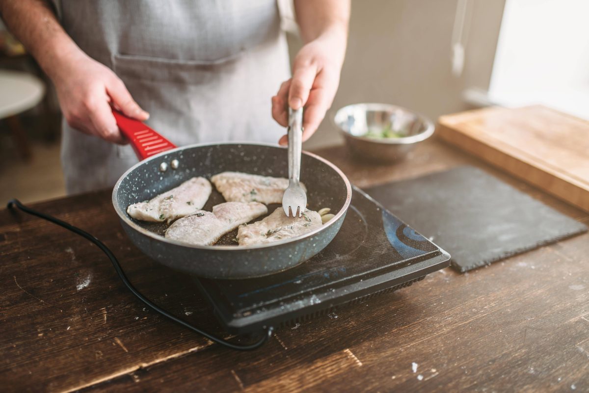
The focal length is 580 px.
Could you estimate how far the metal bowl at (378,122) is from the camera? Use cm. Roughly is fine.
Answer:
106cm
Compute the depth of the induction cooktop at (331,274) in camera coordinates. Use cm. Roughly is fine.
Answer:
59cm
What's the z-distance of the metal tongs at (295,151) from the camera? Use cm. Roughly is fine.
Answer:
66cm
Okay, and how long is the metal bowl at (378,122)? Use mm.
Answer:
171mm
